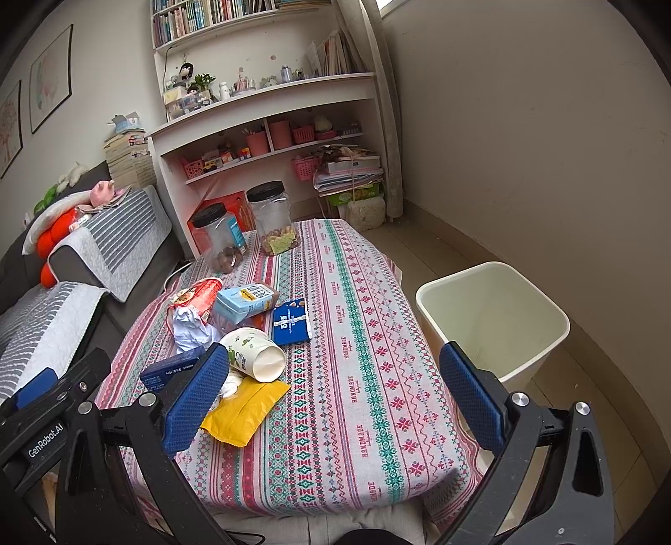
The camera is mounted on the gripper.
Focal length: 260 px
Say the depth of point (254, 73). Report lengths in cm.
103.7 cm.
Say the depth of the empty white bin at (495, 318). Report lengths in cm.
47.8 cm.
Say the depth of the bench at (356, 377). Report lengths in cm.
31.6 cm.
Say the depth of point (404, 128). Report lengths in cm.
104.0 cm.
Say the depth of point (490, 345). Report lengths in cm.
50.5 cm.
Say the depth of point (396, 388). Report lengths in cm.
29.0 cm.
